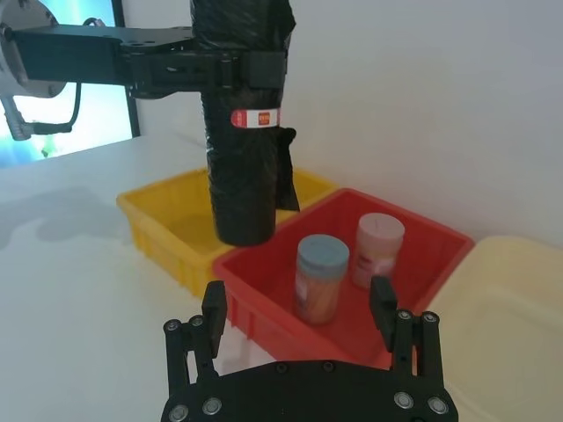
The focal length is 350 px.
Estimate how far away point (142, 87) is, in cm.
18.2
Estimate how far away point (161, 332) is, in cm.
34.8
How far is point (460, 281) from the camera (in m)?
0.371
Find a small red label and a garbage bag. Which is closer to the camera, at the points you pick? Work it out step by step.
Small red label: pixel (254, 117), depth ≈ 21.5 cm
Garbage bag: pixel (245, 185), depth ≈ 24.0 cm
Depths: 21.5 < 24.0
Closer: small red label
